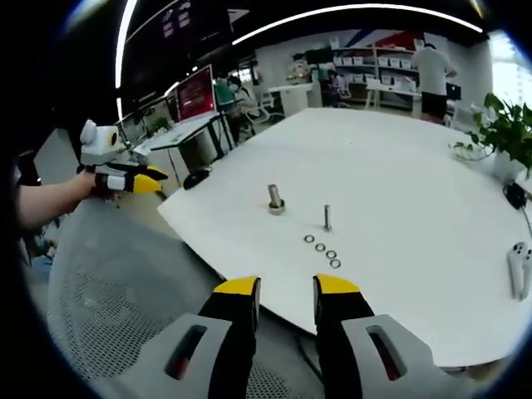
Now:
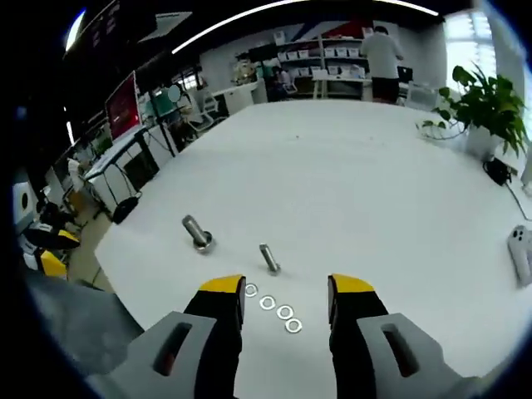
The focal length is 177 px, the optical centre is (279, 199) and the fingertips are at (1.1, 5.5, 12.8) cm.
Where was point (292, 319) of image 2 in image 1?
[336, 259]
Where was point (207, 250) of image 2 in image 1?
[278, 212]
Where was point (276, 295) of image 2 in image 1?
[327, 244]
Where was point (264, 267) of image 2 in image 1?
[321, 225]
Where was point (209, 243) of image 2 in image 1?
[281, 207]
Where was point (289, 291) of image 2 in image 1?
[337, 242]
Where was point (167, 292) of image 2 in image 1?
[240, 239]
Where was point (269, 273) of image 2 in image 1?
[324, 230]
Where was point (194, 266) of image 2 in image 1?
[267, 222]
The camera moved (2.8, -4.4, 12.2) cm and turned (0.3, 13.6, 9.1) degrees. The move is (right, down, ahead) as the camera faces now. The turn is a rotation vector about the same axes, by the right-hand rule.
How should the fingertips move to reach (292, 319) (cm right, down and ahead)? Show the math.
Match in image 1: (336, 259)
Lens distortion: too large to triangulate
Depth ≈ 16.6 cm
Right of the camera ≈ 1.5 cm
Down from the camera ≈ 13.7 cm
Offset = (right, down, depth) − fingertips = (1.5, 13.7, 16.6) − (1.1, 5.5, 12.8) = (0.4, 8.2, 3.8) cm
Between the fingers? no
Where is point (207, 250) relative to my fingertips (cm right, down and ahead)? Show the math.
Match in image 1: (278, 212)
Lens distortion: too large to triangulate
Depth ≈ 25.5 cm
Right of the camera ≈ -11.4 cm
Down from the camera ≈ 8.1 cm
Offset = (right, down, depth) − fingertips = (-11.4, 8.1, 25.5) − (1.1, 5.5, 12.8) = (-12.5, 2.6, 12.7) cm
Between the fingers? no
